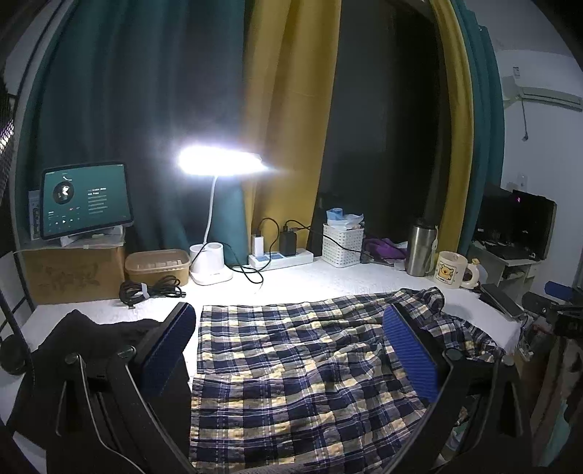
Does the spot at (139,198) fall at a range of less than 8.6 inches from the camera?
no
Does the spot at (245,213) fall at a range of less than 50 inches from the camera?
yes
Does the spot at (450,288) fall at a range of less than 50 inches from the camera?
yes
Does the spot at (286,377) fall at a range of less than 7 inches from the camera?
no
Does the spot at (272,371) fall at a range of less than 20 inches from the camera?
yes
